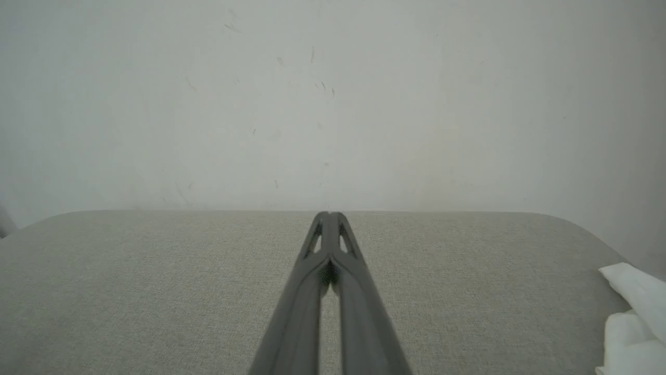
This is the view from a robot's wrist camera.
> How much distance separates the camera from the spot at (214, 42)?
about 47.8 cm
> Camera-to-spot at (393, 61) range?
about 47.7 cm
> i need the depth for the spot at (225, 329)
about 25.4 cm
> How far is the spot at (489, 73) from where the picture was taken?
about 47.5 cm
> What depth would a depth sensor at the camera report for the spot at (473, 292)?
about 27.7 cm
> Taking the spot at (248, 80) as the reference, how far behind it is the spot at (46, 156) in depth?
about 9.3 cm
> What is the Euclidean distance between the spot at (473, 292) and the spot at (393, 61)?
about 41.9 cm
